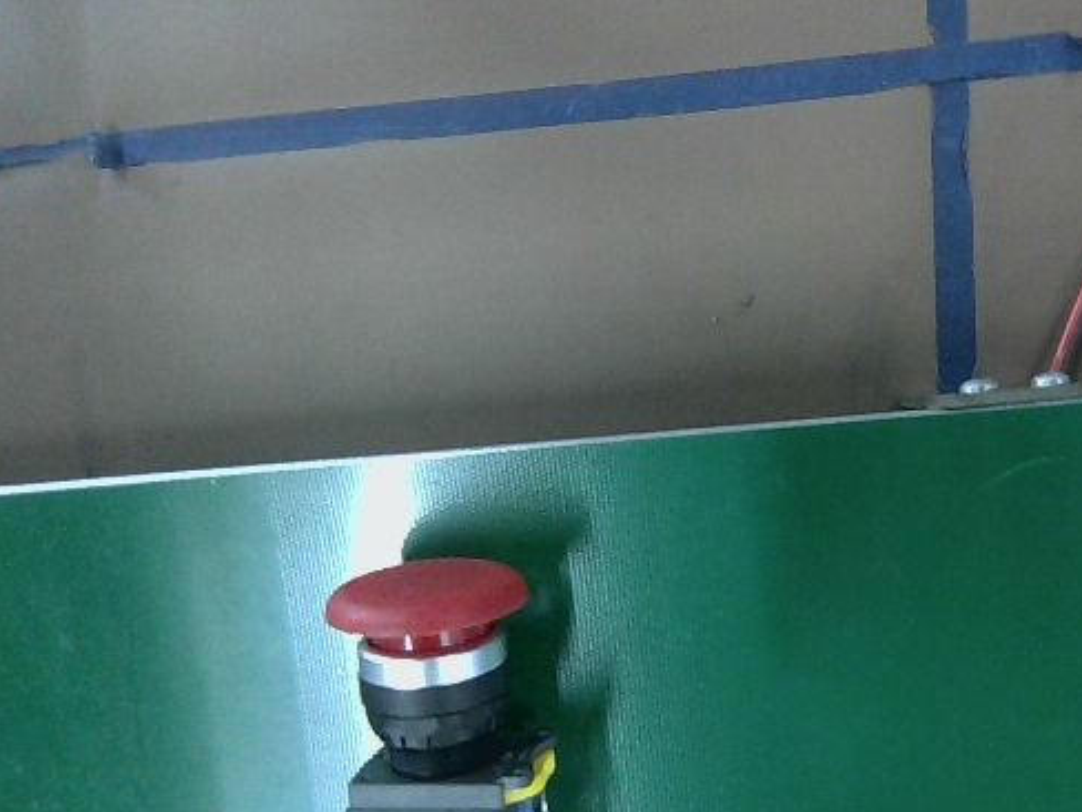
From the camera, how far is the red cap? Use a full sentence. The camera's distance to the red cap comes out to 19.9 centimetres.
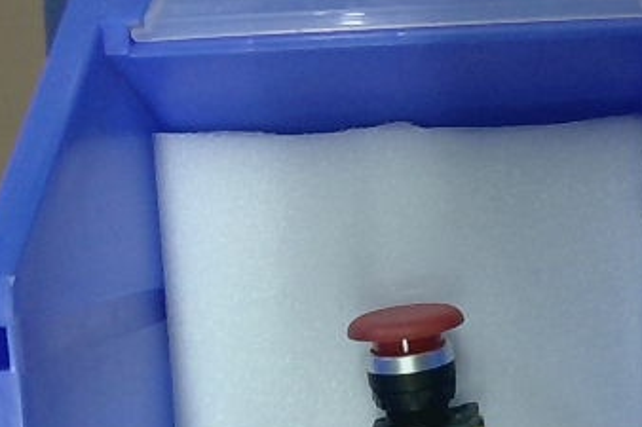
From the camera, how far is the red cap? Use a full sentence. The camera's distance to the red cap comes out to 27.3 centimetres.
